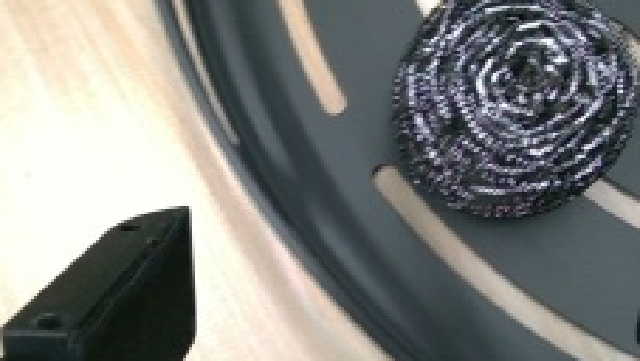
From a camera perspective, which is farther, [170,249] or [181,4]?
[181,4]

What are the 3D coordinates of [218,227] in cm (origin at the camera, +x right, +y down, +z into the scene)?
(-3.0, 1.4, 18.5)

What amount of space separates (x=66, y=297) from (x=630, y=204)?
0.153m

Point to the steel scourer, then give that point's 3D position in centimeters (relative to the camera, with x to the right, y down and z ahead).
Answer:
(520, 91), at (4.6, -2.0, 13.8)

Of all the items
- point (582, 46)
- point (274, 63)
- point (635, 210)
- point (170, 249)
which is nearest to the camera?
point (170, 249)

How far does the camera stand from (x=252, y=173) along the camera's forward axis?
18.1cm

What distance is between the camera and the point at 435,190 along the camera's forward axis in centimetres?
15.9

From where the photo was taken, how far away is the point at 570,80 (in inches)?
5.40

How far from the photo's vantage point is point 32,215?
7.65 inches

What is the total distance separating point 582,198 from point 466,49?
60mm

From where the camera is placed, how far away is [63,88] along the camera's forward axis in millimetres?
201

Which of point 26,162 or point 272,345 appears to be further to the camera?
point 26,162

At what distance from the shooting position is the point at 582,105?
0.446 ft

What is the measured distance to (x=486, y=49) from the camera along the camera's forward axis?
143mm

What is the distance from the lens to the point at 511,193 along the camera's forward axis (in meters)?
0.141

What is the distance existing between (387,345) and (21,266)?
11.4 cm

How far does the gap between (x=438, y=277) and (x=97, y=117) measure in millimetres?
117

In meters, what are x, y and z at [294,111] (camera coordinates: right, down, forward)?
(-0.007, -0.021, 0.186)
